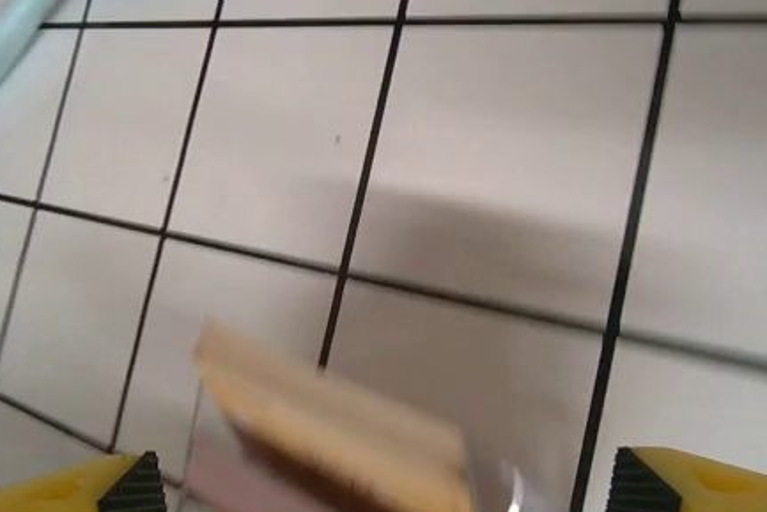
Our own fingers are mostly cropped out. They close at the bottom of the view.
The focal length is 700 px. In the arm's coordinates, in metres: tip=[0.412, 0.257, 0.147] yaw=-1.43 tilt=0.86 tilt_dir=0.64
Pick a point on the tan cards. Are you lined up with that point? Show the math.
Tan cards: at (335, 436)
Going straight down, the gripper lands at: (608, 449)
Error right in the picture ≈ -0.051 m
Error up in the picture ≈ 0.005 m
Picture right, in the arm's axes = (cos(yaw), sin(yaw)) = (cos(-1.43), sin(-1.43)) = (0.140, -0.990)
Picture up, in the arm's axes = (-sin(yaw), cos(yaw)) = (0.990, 0.140)
Move = error right · picture right + error up · picture up = -0.051 · (0.140, -0.990) + 0.005 · (0.990, 0.140) = (-0.002, 0.051) m
Goal = tip + move = (0.412, 0.257) + (-0.002, 0.051) = (0.410, 0.308) m
Distance to move = √((-0.002)² + 0.051²) = 0.051 m
Lined up (within 0.02 m)? 0.051 ≥ 0.02, so no
